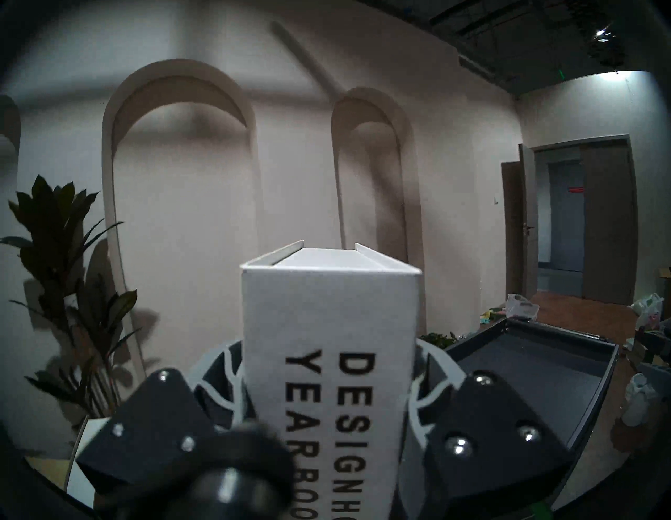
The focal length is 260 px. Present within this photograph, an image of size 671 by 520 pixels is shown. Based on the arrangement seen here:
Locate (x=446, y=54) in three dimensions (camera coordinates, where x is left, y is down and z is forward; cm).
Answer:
(-114.8, -199.1, 216.1)

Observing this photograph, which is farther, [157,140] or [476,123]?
[476,123]

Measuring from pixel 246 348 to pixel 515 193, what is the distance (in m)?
4.108

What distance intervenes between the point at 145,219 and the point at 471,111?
3371 mm

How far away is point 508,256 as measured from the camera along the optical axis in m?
3.215

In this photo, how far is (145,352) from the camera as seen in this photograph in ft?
4.382

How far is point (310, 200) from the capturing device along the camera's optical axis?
1.570m

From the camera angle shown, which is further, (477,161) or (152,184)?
(477,161)

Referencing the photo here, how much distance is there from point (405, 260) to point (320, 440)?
7.447ft

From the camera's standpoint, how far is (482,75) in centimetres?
281.8

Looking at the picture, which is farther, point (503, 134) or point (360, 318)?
point (503, 134)

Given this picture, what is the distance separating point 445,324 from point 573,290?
291.5 centimetres

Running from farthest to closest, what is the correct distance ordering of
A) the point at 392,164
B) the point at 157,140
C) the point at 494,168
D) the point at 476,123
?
the point at 494,168
the point at 476,123
the point at 392,164
the point at 157,140

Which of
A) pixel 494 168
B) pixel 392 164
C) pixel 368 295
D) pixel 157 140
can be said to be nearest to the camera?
pixel 368 295

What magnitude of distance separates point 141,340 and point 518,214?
4.219 m

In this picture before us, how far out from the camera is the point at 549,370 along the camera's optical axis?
51.8 centimetres

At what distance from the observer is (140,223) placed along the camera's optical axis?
4.262ft

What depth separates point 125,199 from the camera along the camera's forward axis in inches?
49.25

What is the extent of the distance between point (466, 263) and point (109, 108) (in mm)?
2887

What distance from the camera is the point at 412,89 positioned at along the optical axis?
1945 mm

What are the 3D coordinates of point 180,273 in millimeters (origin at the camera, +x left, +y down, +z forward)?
(857, 90, 1413)

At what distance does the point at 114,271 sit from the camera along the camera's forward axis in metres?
1.129

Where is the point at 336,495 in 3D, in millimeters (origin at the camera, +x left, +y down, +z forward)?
(-3, 94, 87)
